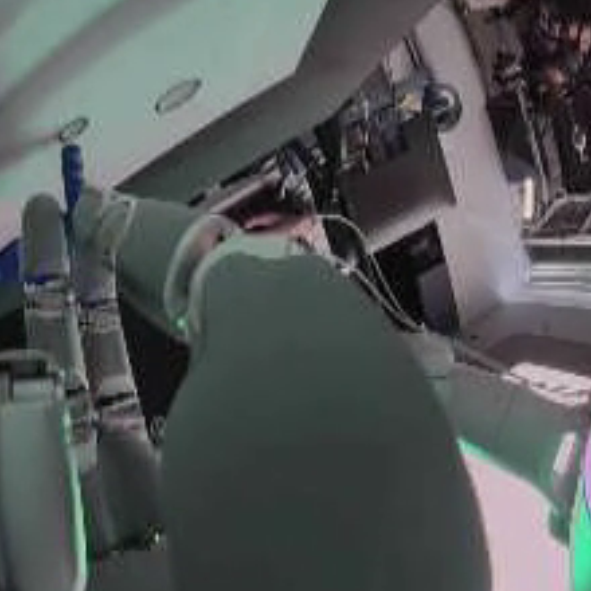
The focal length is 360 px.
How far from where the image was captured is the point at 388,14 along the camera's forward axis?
0.248 metres

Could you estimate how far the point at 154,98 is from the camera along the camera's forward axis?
0.135 metres

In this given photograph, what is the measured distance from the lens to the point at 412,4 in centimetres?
24.9

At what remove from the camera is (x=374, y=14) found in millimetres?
234

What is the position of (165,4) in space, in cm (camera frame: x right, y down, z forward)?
(-3.1, -6.6, 8.5)

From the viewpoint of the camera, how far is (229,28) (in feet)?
0.420

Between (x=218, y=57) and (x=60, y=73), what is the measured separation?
8.4 centimetres

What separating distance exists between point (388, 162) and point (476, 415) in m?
1.229

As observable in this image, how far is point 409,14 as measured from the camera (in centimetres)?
27.4

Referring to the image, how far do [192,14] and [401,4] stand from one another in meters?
0.203

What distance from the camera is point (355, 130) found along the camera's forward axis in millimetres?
1510

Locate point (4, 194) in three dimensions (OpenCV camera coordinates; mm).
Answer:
(-113, -36, 111)

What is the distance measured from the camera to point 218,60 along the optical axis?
15.0cm

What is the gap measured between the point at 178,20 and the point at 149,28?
1.2cm

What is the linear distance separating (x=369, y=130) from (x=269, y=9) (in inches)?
59.07

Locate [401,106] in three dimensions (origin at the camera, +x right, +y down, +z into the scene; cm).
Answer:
(48.5, -64.5, 152.0)

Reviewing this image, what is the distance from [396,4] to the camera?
234mm
